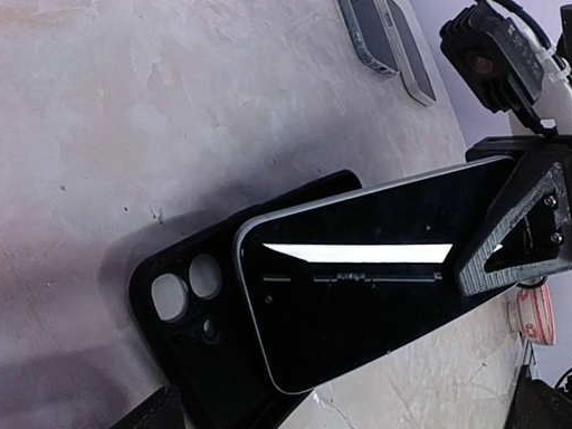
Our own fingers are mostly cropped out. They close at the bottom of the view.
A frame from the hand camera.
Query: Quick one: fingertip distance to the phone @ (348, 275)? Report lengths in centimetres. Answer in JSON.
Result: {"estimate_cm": 5.7}
